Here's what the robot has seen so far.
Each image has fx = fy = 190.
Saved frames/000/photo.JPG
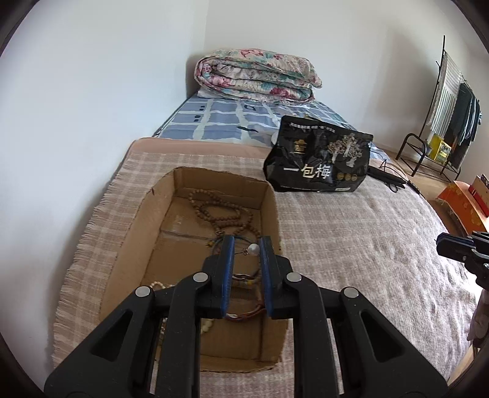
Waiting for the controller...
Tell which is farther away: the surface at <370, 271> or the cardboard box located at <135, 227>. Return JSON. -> {"estimate": "surface at <370, 271>"}
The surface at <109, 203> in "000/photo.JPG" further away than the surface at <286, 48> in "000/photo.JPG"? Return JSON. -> {"estimate": false}
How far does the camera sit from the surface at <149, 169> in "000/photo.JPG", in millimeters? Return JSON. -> {"estimate_mm": 374}
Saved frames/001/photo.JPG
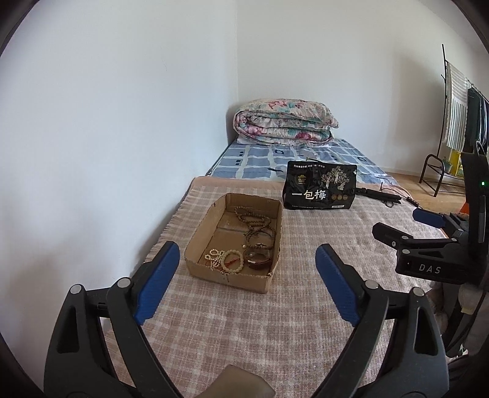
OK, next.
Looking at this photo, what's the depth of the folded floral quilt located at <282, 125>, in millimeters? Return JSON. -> {"estimate_mm": 1221}
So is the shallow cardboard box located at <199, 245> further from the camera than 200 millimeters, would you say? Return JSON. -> {"estimate": true}
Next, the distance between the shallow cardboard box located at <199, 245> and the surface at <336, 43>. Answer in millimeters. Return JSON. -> {"estimate_mm": 1942}
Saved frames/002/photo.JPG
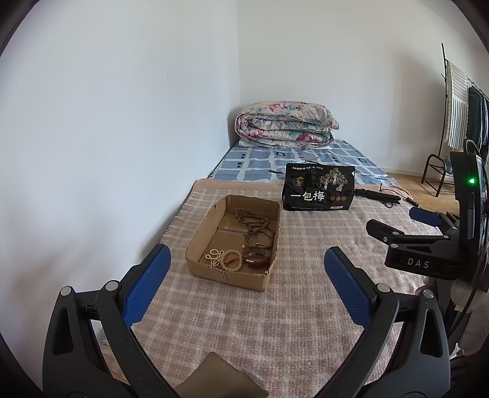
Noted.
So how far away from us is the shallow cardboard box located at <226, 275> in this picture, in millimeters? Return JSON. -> {"estimate_mm": 320}
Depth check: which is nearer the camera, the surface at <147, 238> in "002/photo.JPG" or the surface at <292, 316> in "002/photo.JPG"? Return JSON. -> {"estimate": "surface at <292, 316> in \"002/photo.JPG\""}
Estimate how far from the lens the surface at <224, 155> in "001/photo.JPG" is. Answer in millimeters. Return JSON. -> {"estimate_mm": 1107}
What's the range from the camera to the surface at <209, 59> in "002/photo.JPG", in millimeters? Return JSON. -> {"estimate_mm": 739}
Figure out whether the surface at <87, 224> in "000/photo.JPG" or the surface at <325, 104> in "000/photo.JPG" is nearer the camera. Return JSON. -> {"estimate": "surface at <87, 224> in \"000/photo.JPG\""}
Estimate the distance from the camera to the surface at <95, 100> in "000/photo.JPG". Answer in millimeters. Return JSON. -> {"estimate_mm": 234}
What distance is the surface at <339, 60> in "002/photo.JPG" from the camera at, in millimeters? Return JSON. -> {"estimate_mm": 1269}
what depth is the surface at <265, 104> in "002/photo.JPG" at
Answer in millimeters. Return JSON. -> {"estimate_mm": 1195}
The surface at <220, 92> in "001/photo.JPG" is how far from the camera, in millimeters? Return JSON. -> {"estimate_mm": 1004}
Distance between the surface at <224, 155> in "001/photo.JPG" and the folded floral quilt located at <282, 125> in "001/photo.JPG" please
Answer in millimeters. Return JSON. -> {"estimate_mm": 461}
